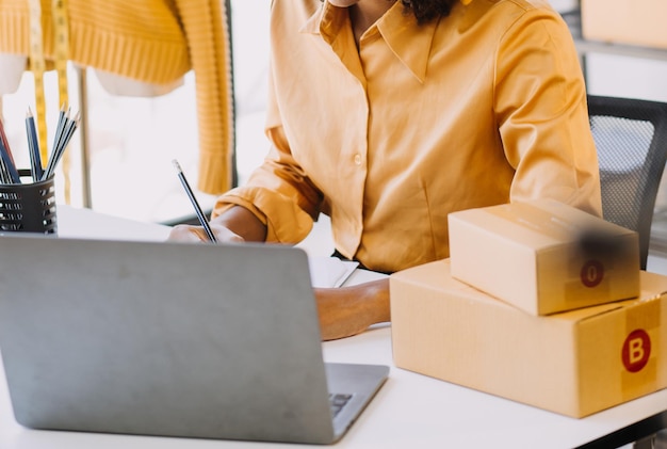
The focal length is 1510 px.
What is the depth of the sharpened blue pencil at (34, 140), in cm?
184.5
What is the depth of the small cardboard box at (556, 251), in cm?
140.5
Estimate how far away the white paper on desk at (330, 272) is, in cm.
182.8
